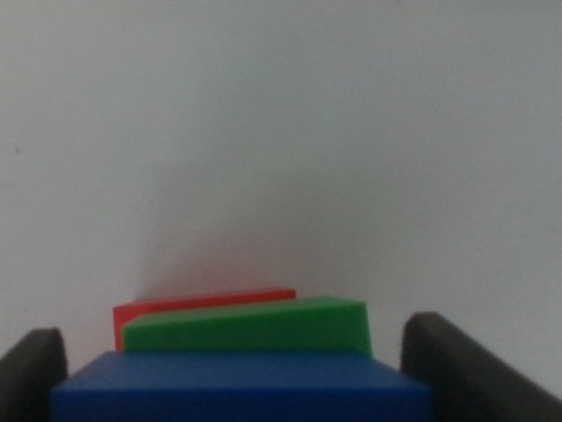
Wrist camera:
What's the range from the camera to the spot at pixel (104, 267), in inches? Just the number.
9.5
Range to the spot at pixel (73, 399), in inches? Just the number.
3.8
Give the depth of the spot at pixel (505, 307) relative to the camera. Answer in inches. Just the number.
9.8
The spot at pixel (93, 301): more than 5 inches from the lens or not? True or false?
True
Checking: how far is the spot at pixel (166, 103) from my camera right now, in inches? Just the number.
9.8
Tell me the distance from the viewpoint to the spot at pixel (38, 84). Answer in inches. Just the number.
9.7
Find the distance between the spot at pixel (532, 125) and the camera. Answer in inches. Just the number.
10.1
Give an estimate of the distance between the spot at pixel (166, 103) and the spot at pixel (532, 125). Answer in inches. Just the number.
5.0
